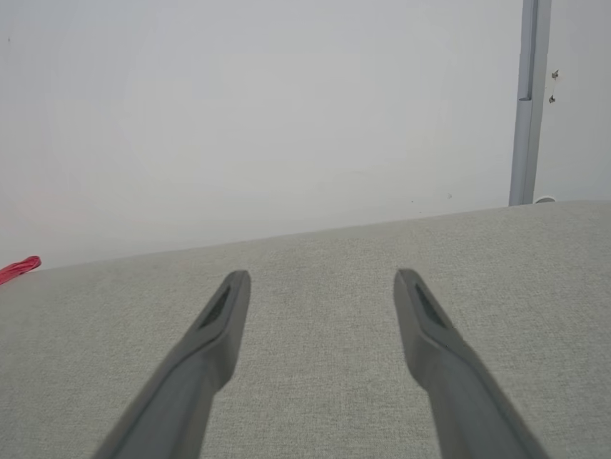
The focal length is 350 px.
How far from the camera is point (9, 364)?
35.8 centimetres

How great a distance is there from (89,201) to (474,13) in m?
0.721

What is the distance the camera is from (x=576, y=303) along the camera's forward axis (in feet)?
0.931

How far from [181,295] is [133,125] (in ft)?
1.168

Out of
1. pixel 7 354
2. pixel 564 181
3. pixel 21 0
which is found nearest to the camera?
pixel 7 354

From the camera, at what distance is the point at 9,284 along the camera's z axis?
568mm

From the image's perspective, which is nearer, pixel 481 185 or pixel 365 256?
pixel 365 256

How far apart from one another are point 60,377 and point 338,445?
0.861 feet

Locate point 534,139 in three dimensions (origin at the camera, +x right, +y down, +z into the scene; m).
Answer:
(0.412, -0.161, 0.619)

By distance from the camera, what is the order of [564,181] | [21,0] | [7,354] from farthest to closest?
[564,181] > [21,0] > [7,354]

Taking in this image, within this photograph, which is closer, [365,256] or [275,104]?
[365,256]

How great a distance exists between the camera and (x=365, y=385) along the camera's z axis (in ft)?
0.833

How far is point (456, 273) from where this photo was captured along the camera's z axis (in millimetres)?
342

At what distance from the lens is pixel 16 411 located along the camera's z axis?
0.301 meters

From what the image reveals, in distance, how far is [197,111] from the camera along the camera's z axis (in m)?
0.583

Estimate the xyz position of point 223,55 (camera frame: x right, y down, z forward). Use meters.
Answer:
(-0.127, -0.267, 0.539)

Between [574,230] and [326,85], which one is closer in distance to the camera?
[574,230]

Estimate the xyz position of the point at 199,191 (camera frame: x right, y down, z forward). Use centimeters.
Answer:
(-19.3, -6.8, 65.0)

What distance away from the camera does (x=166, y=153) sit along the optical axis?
62.0 centimetres

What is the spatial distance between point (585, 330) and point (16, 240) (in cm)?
93.2

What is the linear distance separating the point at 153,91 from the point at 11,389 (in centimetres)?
44.6

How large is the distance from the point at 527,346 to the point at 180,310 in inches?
12.40

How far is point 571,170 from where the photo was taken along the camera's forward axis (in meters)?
0.645
